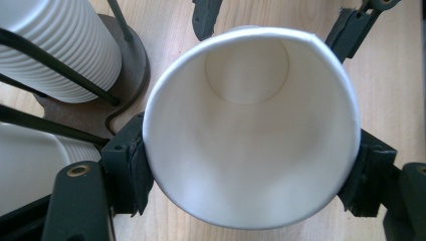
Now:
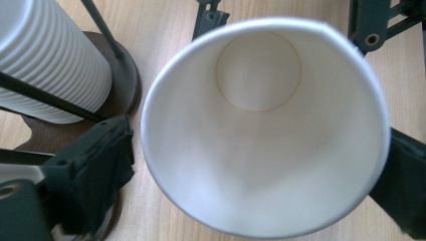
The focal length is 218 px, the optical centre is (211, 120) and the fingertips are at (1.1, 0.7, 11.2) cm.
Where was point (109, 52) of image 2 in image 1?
[119, 34]
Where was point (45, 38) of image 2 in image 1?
[64, 18]
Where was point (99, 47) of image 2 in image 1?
[111, 29]
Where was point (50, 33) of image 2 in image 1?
[69, 13]
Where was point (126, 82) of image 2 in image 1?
[135, 64]
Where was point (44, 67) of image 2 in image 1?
[64, 44]
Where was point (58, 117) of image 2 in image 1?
[72, 96]
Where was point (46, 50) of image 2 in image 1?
[65, 29]
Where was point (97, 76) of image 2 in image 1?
[109, 57]
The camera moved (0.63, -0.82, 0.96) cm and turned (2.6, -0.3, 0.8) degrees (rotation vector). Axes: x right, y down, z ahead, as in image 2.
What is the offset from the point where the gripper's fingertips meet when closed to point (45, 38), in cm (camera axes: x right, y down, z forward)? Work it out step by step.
Match in image 1: (64, 18)
Lens distortion: small
Without the rotation = (64, 18) rotated by (-2.6, 0.3, -0.8) degrees = (67, 32)
Parallax in x = 67 - 45 = 22 px
Pixels from centre = 67 - 211 = -144 px
Depth = (focal length * move right - pixels from centre * move ahead) / parallax = (218 * 0.63 - (-144) * 0.96) / 22 = (137.34 - (-138.24)) / 22 = 275.58 / 22 = 12.5 cm
Right of the camera = (x - centre x) * depth / focal length = (45 - 211) * 12.5 / 218 = -9.5 cm
Down from the camera = (y - centre y) * depth / focal length = (38 - 120) * 12.5 / 218 = -4.7 cm
Offset = (right, down, depth) - fingertips = (-9.5, -4.7, 12.5) - (1.1, 0.7, 11.2) = (-10.6, -5.4, 1.3) cm
Between the fingers? no
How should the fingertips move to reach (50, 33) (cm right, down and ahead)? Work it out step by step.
Match in image 1: (69, 13)
Lens distortion: small
Without the rotation = (69, 13) rotated by (-2.6, 0.3, -0.8) degrees = (72, 27)
Parallax in x = 72 - 50 = 22 px
Pixels from centre = 72 - 211 = -139 px
Depth = (focal length * move right - pixels from centre * move ahead) / parallax = (218 * 0.63 - (-139) * 0.96) / 22 = (137.34 - (-133.44)) / 22 = 270.78 / 22 = 12.3 cm
Right of the camera = (x - centre x) * depth / focal length = (50 - 211) * 12.3 / 218 = -9.1 cm
Down from the camera = (y - centre y) * depth / focal length = (33 - 120) * 12.3 / 218 = -4.9 cm
Offset = (right, down, depth) - fingertips = (-9.1, -4.9, 12.3) - (1.1, 0.7, 11.2) = (-10.2, -5.6, 1.1) cm
Between the fingers? no
